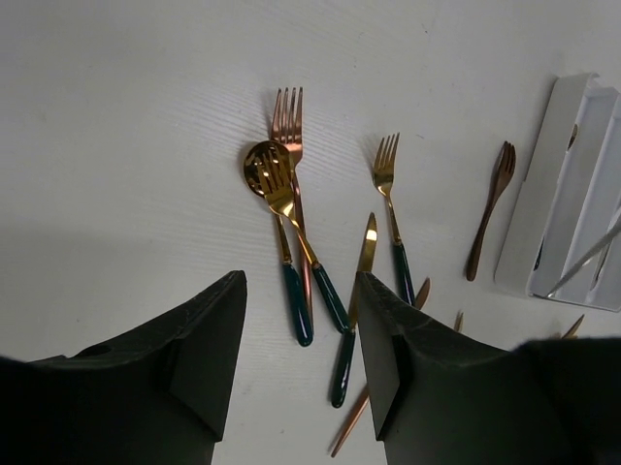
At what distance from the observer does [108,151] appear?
0.822ft

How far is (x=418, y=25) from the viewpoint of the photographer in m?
0.34

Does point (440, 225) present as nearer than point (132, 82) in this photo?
No

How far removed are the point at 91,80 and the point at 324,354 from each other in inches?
11.47

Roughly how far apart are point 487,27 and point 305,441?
0.46 metres

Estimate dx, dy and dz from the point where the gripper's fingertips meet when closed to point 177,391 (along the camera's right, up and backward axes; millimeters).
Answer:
(-22, -15, 72)

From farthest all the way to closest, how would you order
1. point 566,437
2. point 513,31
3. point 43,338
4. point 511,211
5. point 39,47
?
1. point 511,211
2. point 513,31
3. point 43,338
4. point 39,47
5. point 566,437

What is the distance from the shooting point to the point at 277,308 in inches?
13.10

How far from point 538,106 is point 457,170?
147mm

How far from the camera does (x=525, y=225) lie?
446mm

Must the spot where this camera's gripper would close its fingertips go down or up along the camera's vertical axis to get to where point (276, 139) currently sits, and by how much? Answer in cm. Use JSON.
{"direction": "up", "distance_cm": 9.3}

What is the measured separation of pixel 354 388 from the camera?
0.40 metres

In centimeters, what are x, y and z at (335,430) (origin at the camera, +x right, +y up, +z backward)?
(2.3, -20.2, -39.4)

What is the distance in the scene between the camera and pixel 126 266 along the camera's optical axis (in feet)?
0.88

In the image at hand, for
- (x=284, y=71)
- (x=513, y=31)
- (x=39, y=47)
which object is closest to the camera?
(x=39, y=47)

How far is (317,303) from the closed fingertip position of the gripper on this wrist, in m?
0.21

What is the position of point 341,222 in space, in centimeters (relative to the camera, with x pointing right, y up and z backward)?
(2.5, 1.4, -34.6)

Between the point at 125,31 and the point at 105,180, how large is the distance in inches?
3.83

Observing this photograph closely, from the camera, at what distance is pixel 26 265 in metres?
0.24

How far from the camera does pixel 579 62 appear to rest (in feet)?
1.52

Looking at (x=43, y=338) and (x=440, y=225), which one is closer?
(x=43, y=338)

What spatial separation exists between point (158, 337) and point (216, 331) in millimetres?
25

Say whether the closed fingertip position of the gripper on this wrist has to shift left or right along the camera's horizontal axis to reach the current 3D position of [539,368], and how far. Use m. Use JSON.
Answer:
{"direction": "right", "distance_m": 0.026}

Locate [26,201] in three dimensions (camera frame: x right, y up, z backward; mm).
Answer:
(-180, 23, -235)

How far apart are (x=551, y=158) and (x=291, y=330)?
35.7cm

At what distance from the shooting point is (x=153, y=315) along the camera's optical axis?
0.935 feet

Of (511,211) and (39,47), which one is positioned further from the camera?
(511,211)
